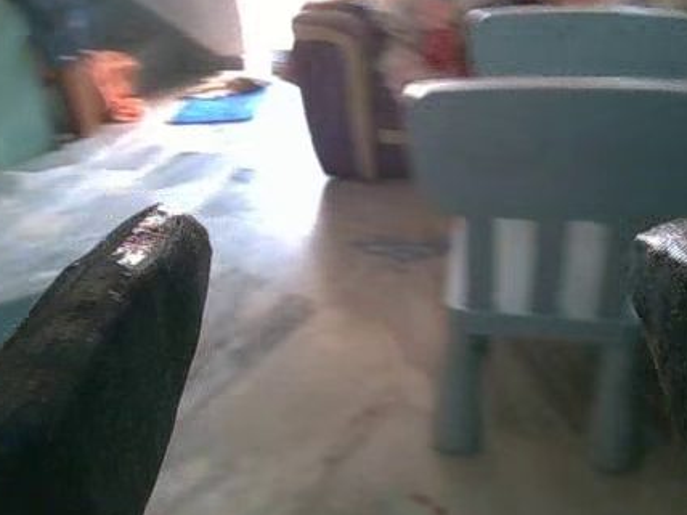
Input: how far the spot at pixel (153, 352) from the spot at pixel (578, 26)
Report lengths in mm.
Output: Looks like 1092 millimeters.
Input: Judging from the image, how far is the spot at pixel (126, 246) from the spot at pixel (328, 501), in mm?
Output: The distance is about 1022 millimeters.
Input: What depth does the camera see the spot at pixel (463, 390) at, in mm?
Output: It's roughly 1020 millimeters from the lens.
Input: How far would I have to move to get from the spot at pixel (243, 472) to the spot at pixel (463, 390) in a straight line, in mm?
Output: roughly 384 millimeters
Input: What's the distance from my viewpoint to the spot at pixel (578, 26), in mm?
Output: It's roughly 1018 millimeters from the lens.
